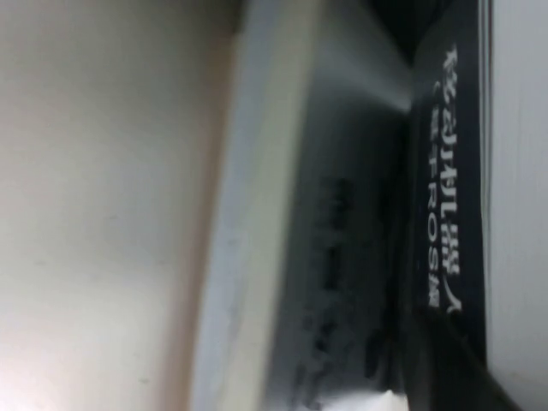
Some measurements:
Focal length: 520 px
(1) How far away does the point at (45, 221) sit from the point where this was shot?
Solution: 16 cm
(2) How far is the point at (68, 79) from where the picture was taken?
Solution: 17 cm
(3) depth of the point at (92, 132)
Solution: 18 cm
